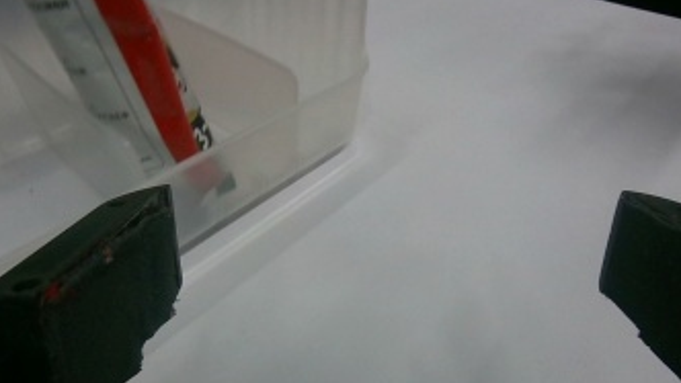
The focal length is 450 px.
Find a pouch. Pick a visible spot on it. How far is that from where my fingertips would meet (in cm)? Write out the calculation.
Where the fingertips would meet: at (386, 220), depth ≈ 11.4 cm
Pouch: at (119, 58), depth ≈ 14.8 cm
Forward = object depth − fingertip depth = 14.8 − 11.4 = 3.4 cm
Right of the fingertips ≈ -8.6 cm
Down from the fingertips ≈ -5.2 cm
Straight-line distance = √(forward² + right² + down²) = √(3.4² + (-8.6)² + (-5.2)²) = 10.6 cm
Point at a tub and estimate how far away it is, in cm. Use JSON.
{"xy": [325, 68], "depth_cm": 26.8}
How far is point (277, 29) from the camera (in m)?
0.281
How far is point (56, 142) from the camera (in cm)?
23.1
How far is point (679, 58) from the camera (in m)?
0.400
